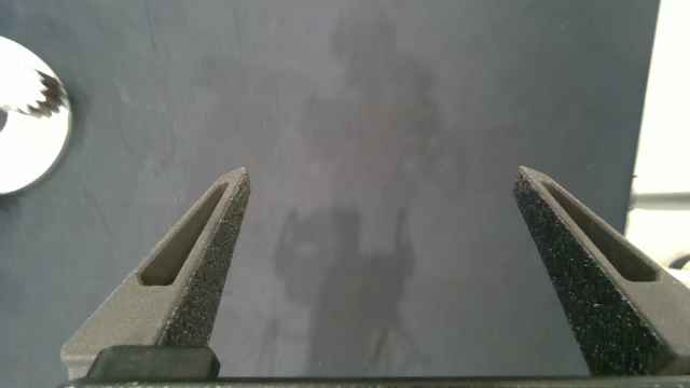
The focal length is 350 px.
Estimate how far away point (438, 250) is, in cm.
34.2
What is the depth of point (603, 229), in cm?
9.3
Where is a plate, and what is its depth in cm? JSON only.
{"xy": [22, 151], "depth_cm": 30.9}
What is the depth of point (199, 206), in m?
0.102
